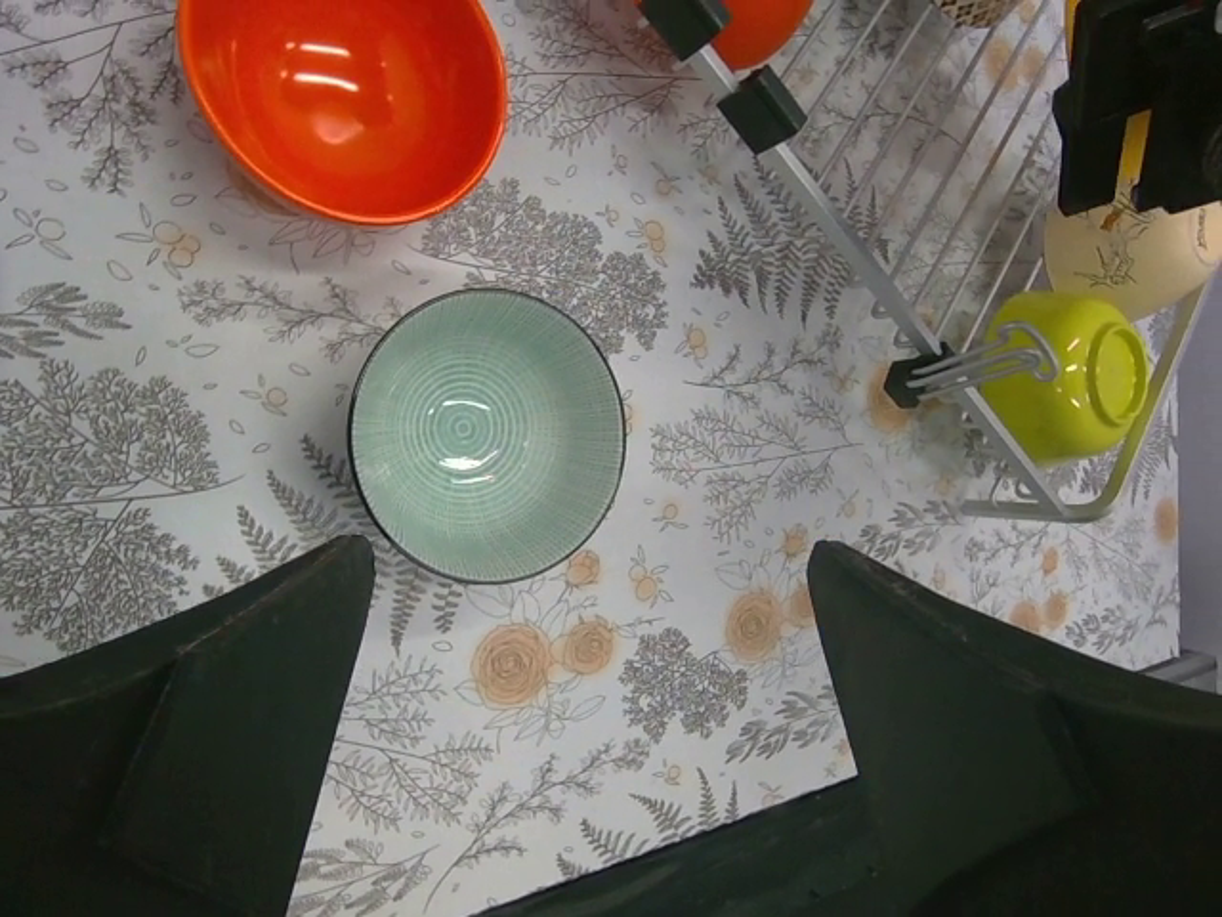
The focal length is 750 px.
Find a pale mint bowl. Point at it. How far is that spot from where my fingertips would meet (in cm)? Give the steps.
Where the fingertips would meet: pixel (589, 556), depth ≈ 14.9 cm
Pale mint bowl: pixel (485, 434), depth ≈ 32.8 cm
Ahead = object depth - fingertip depth = 32.8 - 14.9 = 17.9 cm
Right of the fingertips ≈ -4.7 cm
Down from the fingertips ≈ -3.1 cm
Distance = √(ahead² + right² + down²) = √(17.9² + (-4.7)² + (-3.1)²) = 18.8 cm
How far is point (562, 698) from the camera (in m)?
0.366
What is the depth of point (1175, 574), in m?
0.654
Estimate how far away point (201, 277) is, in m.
0.287
